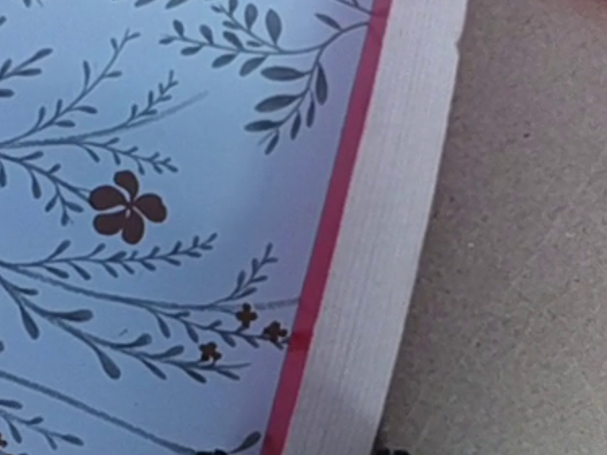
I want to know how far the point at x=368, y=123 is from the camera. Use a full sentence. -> From the lens, the point at x=368, y=123 is about 0.099 metres away.
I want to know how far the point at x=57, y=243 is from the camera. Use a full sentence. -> From the lens, the point at x=57, y=243 is about 0.102 metres away.
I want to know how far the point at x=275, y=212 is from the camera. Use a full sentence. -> From the lens, the point at x=275, y=212 is about 0.110 metres away.
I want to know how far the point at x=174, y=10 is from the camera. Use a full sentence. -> From the lens, the point at x=174, y=10 is about 0.110 metres away.
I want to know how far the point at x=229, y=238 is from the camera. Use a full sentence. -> From the lens, the point at x=229, y=238 is about 0.108 metres away.
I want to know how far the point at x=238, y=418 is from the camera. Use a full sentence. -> From the lens, the point at x=238, y=418 is about 0.105 metres away.
